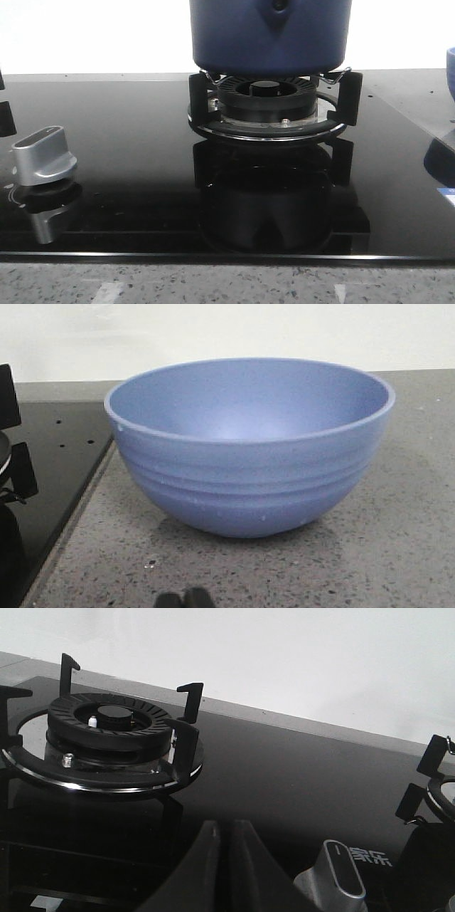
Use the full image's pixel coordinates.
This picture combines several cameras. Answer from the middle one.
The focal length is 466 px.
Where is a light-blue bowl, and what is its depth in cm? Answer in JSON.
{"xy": [249, 441], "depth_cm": 19.2}
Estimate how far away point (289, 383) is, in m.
0.310
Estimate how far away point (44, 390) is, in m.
0.548
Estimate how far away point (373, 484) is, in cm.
30.7
